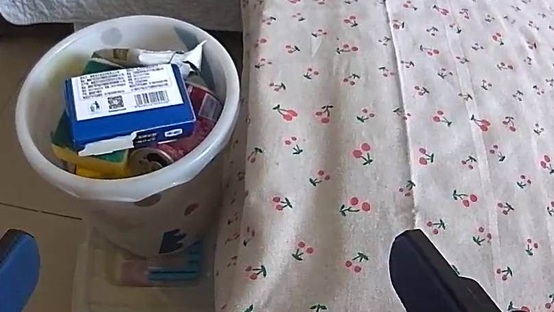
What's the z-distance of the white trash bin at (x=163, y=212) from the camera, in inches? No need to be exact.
13in or so.

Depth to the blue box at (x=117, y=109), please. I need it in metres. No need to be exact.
Somewhere near 0.30m.

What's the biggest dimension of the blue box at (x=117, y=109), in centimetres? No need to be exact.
Somewhere around 9cm.

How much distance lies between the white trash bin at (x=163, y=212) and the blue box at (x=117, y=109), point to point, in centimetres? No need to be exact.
About 10cm apart.

